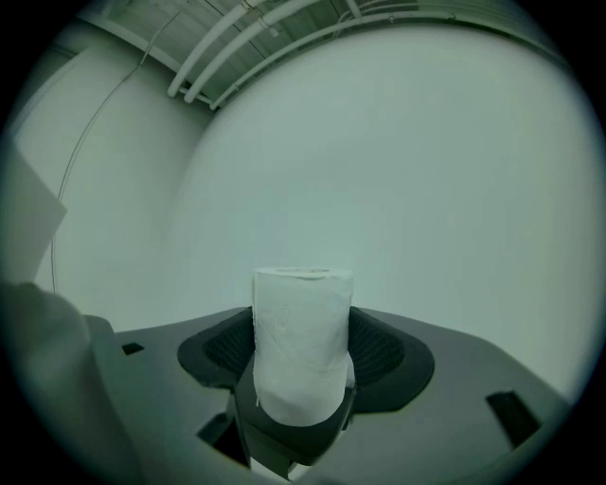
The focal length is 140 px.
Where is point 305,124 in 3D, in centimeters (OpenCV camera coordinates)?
(0.3, -27.5, 28.5)

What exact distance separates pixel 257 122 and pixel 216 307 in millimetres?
588

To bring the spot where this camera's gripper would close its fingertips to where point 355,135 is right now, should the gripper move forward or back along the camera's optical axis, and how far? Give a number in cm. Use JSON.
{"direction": "forward", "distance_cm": 11.3}

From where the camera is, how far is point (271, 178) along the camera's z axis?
0.291 meters

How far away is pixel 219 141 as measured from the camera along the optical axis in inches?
21.72

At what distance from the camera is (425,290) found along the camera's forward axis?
0.133m

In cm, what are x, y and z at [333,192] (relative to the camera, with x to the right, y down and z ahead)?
(4.6, -7.4, 21.4)

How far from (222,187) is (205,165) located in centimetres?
31.6

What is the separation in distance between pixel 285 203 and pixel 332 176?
95mm

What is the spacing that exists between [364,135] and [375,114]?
0.070 meters

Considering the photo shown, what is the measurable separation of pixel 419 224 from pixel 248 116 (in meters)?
0.700

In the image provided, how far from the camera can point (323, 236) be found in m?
0.208

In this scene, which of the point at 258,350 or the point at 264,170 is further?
the point at 264,170

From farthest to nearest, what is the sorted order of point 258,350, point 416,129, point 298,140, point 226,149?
point 226,149, point 298,140, point 416,129, point 258,350

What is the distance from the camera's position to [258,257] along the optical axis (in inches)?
10.16

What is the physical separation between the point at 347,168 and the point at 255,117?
483 millimetres

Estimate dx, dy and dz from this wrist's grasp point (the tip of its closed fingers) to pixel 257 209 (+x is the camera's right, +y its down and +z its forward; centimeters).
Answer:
(-9.2, -11.8, 18.3)

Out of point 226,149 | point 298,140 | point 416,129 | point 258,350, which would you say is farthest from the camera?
point 226,149

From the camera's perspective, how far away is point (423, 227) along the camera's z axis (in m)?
0.150

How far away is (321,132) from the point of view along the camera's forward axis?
257mm

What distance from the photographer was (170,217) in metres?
0.680

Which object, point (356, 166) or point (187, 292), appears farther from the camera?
point (187, 292)

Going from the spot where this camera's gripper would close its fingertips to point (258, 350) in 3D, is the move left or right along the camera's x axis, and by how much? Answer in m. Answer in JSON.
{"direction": "left", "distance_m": 0.023}

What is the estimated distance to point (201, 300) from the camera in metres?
0.334

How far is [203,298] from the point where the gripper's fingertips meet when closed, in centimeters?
36.7

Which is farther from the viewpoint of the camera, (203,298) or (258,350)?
(203,298)

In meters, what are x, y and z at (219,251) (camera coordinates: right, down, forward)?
(-0.214, 0.028, 0.329)
